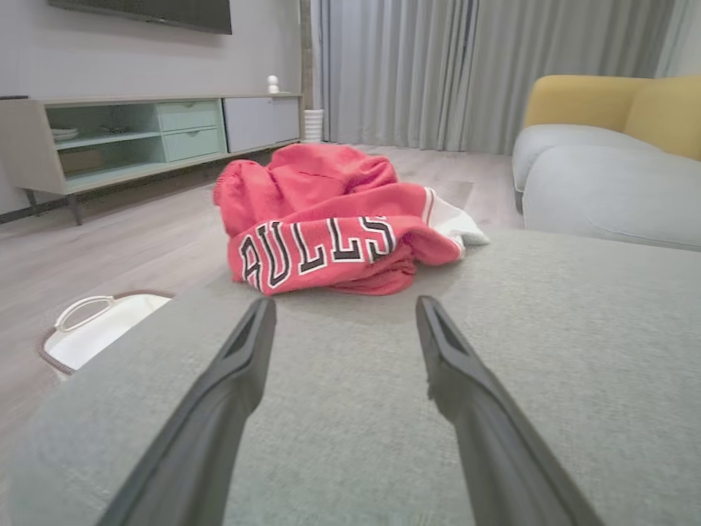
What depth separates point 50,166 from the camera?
139.5 cm

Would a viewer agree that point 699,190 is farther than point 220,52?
No

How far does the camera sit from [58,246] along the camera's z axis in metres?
1.32

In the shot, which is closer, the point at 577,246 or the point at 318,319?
the point at 318,319

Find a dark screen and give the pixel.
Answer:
[147,11]

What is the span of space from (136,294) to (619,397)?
2.694 feet

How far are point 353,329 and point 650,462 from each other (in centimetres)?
18.5

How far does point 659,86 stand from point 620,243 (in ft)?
7.38

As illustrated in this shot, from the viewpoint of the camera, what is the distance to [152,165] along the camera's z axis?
1827mm

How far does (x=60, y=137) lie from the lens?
4.905ft

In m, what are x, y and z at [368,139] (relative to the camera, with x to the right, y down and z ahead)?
(0.191, -1.327, 3.897)

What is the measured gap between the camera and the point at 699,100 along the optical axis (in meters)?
1.45

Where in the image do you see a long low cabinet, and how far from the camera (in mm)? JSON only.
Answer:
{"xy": [132, 136], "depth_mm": 1679}

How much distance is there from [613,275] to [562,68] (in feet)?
11.70

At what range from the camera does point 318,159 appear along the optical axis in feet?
1.12

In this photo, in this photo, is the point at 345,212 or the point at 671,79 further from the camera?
the point at 671,79

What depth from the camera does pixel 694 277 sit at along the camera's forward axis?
33.0cm

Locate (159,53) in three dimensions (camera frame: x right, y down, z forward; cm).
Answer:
(-112.5, -123.6, 209.4)

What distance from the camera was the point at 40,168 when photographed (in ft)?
4.66
